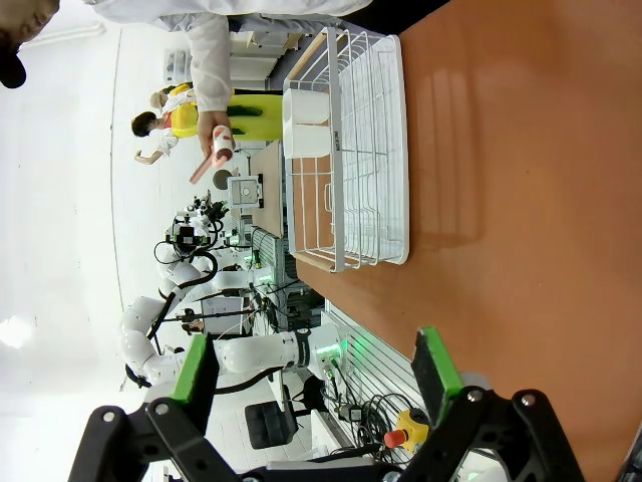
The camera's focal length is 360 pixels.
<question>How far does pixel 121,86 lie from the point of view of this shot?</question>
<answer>approximately 358 cm</answer>
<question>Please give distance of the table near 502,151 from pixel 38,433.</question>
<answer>approximately 489 cm</answer>
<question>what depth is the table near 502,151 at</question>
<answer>approximately 41 cm</answer>
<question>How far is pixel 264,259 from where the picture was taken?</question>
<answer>approximately 253 cm</answer>
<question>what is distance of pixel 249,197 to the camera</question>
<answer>approximately 261 cm</answer>
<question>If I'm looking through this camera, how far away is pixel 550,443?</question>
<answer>approximately 7 cm</answer>
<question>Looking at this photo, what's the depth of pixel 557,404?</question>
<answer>approximately 34 cm</answer>
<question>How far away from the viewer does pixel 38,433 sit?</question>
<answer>approximately 289 cm</answer>
